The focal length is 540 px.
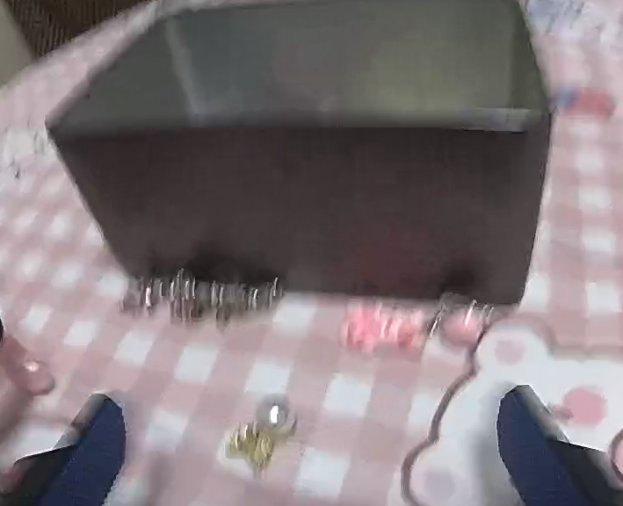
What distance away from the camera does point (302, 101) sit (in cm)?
22.8

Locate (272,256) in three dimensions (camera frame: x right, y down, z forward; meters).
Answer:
(-0.012, 0.001, 0.163)

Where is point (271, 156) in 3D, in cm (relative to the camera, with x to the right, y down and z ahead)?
(-1.0, -2.4, 13.5)

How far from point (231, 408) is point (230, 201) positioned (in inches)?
2.34

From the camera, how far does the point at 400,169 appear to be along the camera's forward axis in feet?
0.421

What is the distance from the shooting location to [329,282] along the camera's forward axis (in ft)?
0.543

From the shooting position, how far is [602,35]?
279 mm

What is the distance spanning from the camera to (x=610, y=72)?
249mm

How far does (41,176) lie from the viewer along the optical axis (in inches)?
10.21

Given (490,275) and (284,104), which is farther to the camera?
(284,104)

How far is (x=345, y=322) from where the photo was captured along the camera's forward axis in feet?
0.545

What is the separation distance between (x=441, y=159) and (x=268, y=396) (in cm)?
8.2

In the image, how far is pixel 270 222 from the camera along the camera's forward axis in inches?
6.01

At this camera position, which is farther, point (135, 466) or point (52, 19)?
point (52, 19)

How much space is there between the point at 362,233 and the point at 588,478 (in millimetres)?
89

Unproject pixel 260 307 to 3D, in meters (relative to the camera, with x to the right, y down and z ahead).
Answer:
(-0.017, 0.018, 0.176)

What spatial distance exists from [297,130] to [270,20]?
0.322 ft

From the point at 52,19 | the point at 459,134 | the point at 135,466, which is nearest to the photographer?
the point at 459,134

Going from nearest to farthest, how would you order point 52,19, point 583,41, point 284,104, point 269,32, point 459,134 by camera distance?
point 459,134
point 269,32
point 284,104
point 583,41
point 52,19

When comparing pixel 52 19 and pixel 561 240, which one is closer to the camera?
pixel 561 240

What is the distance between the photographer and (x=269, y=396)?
15.3cm

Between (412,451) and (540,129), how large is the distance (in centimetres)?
8.7

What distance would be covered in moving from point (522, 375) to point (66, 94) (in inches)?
12.67
